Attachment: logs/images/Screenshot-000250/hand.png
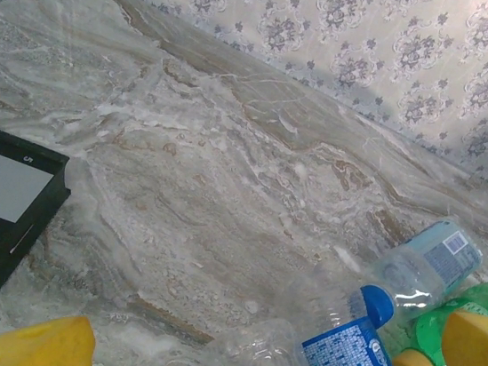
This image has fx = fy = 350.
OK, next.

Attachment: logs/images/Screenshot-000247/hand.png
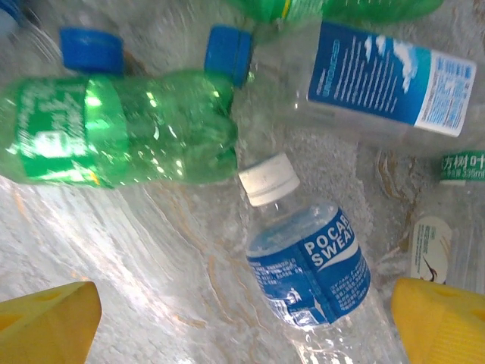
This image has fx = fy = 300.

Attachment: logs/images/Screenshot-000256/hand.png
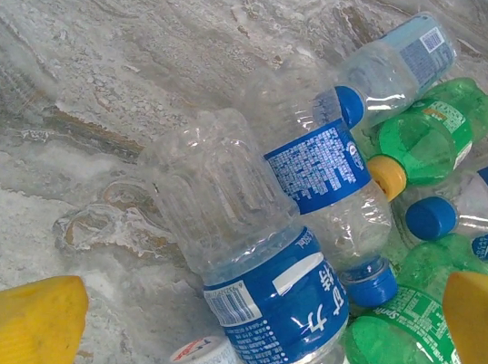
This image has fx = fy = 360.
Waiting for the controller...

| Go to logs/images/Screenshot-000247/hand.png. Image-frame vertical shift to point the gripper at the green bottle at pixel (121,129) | up |
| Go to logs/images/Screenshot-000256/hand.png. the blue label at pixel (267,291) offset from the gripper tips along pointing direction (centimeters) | 4.6 |
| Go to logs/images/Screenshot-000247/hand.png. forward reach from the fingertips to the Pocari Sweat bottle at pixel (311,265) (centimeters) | 4.6 |
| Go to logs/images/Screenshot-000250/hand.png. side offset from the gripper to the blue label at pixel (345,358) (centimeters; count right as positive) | 5.1 |
